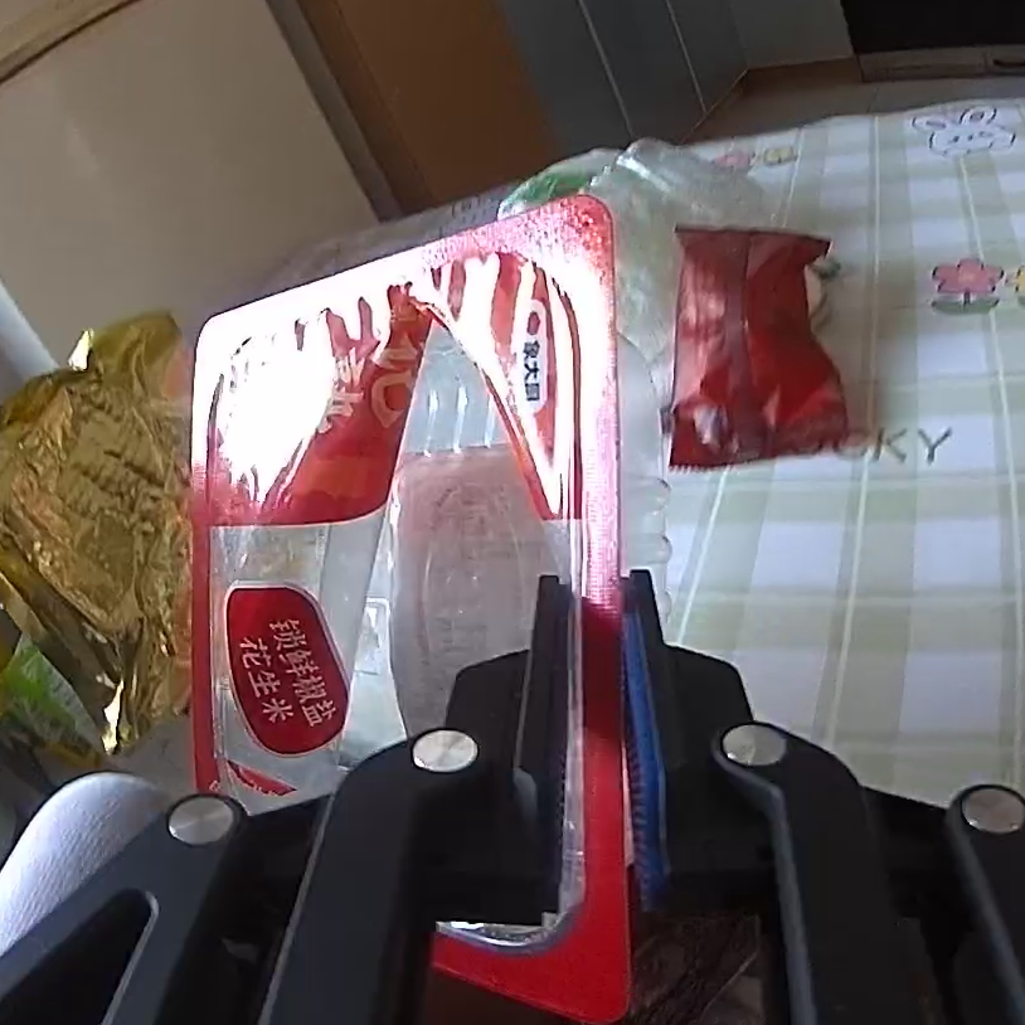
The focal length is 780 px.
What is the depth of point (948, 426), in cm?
33.2
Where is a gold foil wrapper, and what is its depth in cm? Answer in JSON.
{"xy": [72, 519], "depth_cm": 21.9}
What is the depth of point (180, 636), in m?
0.23
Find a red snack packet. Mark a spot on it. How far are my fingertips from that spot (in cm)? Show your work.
Where the fingertips would meet: pixel (594, 623), depth ~ 12.9 cm
Red snack packet: pixel (758, 389), depth ~ 36.7 cm
Forward = object depth - fingertip depth = 36.7 - 12.9 = 23.8 cm
Right of the fingertips ~ 8.1 cm
Down from the fingertips ~ -4.6 cm
Total distance = sqrt(forward**2 + right**2 + down**2) = sqrt(23.8**2 + 8.1**2 + (-4.6)**2) = 25.6 cm
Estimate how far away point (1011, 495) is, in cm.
29.0
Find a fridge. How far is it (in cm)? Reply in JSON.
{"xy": [100, 116], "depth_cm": 69.1}
